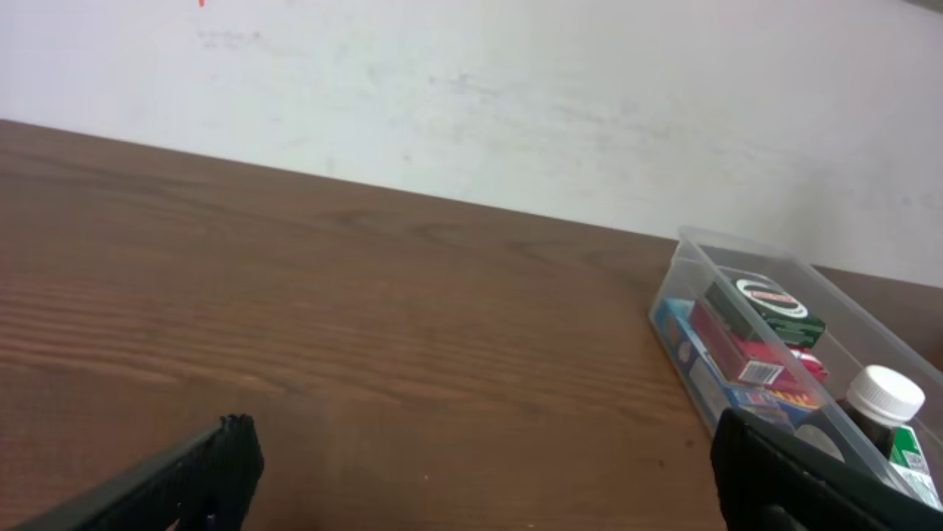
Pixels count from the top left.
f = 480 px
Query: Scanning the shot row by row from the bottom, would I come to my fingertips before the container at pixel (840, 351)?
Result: Yes
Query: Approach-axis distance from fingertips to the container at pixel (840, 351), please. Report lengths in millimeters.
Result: About 252 mm
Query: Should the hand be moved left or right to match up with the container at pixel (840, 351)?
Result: Right
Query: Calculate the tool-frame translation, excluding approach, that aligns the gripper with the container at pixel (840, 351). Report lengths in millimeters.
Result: Right 305 mm, then down 165 mm
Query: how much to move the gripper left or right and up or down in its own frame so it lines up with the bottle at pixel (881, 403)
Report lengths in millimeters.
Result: Right 230 mm, then down 114 mm
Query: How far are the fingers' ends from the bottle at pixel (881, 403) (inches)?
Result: About 11.4 in
